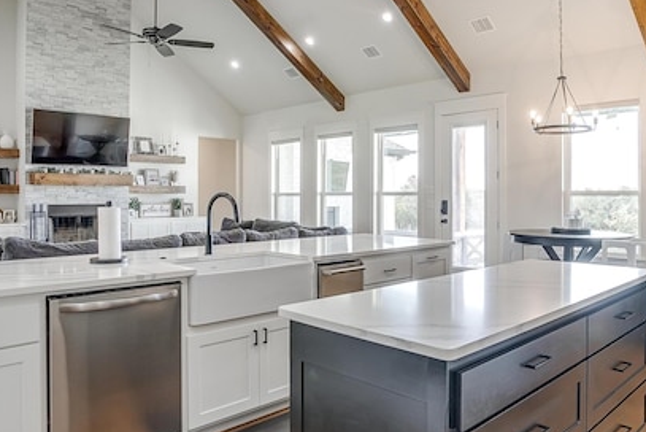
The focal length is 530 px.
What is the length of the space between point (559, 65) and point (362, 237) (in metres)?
3.26

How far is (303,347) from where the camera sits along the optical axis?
167cm

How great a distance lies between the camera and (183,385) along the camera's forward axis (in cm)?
271

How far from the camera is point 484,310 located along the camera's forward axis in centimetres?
167

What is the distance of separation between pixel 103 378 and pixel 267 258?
54.9 inches

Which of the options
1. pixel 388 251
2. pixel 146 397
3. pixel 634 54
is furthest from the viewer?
pixel 634 54

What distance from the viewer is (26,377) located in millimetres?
2229

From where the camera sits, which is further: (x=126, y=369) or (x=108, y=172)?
(x=108, y=172)

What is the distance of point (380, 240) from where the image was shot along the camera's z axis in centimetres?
428

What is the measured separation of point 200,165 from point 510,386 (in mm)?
9232

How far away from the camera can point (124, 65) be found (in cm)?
819

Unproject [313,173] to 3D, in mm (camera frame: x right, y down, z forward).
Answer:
(-147, -728, 9048)

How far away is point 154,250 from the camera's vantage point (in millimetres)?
3697

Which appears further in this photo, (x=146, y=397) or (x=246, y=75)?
(x=246, y=75)

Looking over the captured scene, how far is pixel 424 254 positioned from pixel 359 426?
2688 millimetres

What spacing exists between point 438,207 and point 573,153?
1.96m

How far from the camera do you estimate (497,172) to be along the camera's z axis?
6.42 m

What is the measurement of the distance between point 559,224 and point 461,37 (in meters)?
2.52

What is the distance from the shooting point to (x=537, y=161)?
6.00m

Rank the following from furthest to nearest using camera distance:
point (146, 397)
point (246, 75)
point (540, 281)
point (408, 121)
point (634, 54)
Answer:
point (246, 75) > point (408, 121) > point (634, 54) > point (146, 397) > point (540, 281)

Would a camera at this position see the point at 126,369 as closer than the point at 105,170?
Yes

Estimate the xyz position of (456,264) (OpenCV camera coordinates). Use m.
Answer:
(1.80, 0.65, 7.01)

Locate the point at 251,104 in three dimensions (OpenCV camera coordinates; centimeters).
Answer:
(-132, -210, 989)
